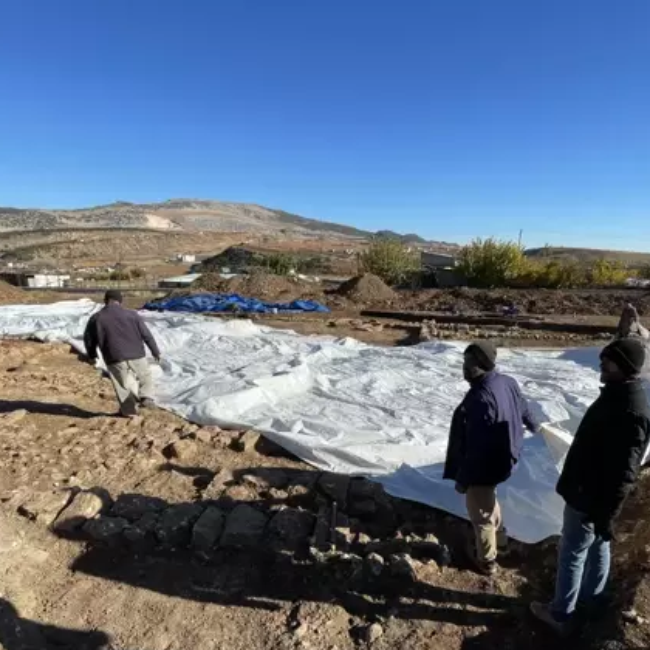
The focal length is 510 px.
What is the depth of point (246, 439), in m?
5.719
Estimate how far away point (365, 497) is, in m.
4.445
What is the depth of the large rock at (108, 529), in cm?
409.0
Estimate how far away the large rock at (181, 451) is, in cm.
546.1
